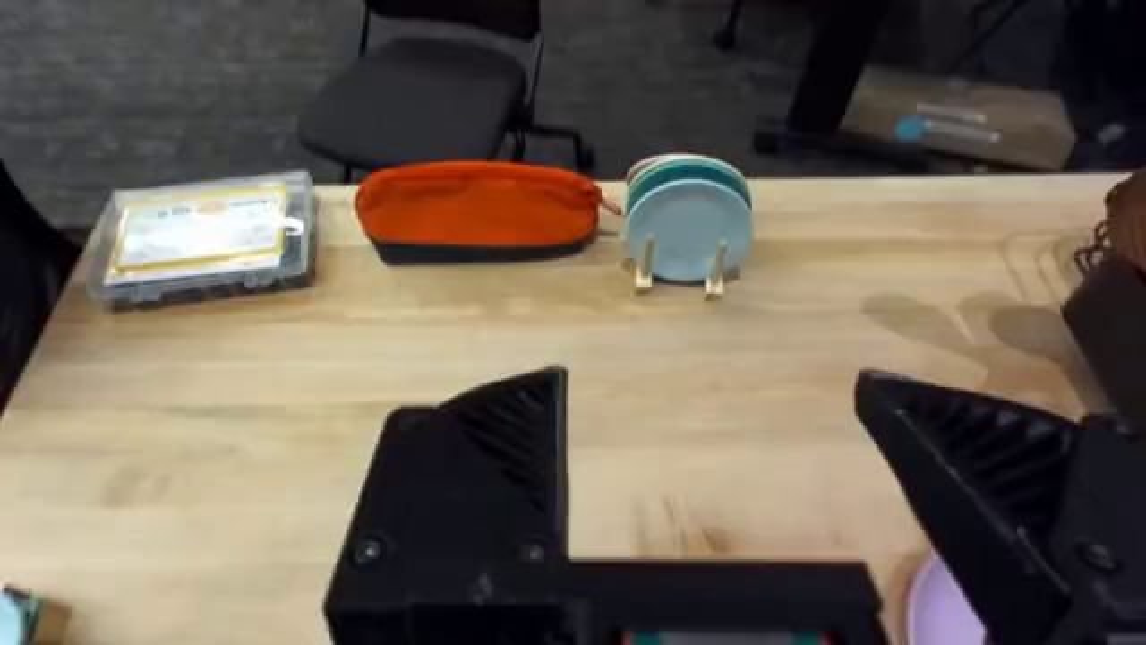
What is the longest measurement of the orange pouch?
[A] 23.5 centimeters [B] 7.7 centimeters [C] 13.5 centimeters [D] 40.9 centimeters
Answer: [A] 23.5 centimeters
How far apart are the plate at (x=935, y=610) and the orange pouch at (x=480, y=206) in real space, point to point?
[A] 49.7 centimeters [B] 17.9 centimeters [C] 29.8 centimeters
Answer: [A] 49.7 centimeters
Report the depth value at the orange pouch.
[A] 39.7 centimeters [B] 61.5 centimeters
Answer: [B] 61.5 centimeters
